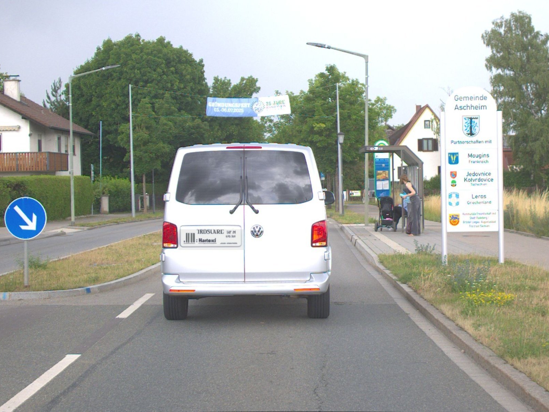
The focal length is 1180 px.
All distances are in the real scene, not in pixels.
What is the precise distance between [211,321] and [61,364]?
281cm

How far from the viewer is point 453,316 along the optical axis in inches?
496

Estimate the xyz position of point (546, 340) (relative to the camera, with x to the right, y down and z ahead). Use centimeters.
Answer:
(237, 117, 1024)

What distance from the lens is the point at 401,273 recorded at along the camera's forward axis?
18.6 meters

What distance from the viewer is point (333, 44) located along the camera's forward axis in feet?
135

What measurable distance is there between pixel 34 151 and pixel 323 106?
65.3ft

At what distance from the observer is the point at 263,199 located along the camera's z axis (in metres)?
12.2

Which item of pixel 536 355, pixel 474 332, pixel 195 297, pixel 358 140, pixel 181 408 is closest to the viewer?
pixel 181 408

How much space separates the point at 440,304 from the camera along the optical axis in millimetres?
13629

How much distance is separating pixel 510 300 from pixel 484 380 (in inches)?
152

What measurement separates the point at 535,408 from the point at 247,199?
4.88 m

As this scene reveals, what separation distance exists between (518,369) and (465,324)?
8.77 feet

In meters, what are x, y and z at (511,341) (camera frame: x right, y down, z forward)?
(1.95, 1.11, 9.67)

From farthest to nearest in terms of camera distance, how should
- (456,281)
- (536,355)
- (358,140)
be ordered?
(358,140) → (456,281) → (536,355)

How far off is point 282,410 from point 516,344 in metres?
2.51

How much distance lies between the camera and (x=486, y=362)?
32.4ft

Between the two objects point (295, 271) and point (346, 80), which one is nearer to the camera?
point (295, 271)

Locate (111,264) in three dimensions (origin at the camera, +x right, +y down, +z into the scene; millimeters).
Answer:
(-2946, 1047, 21306)

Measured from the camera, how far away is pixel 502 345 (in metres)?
9.69

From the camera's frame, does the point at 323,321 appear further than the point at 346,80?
No

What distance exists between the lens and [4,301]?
15.6 metres

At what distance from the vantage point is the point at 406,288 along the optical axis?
16.7 m

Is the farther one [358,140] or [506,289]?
[358,140]
